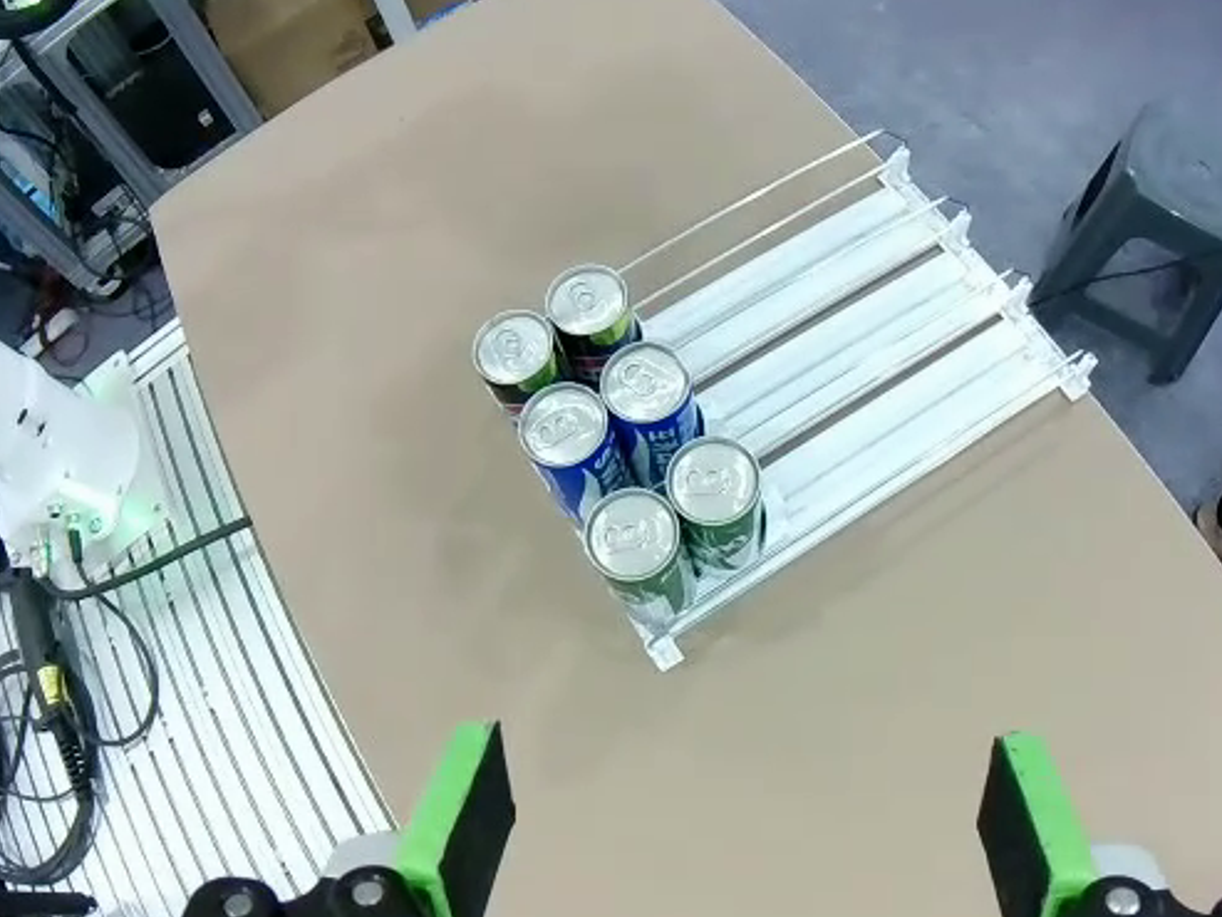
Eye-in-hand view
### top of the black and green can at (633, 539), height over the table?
approx. 14.0 centimetres

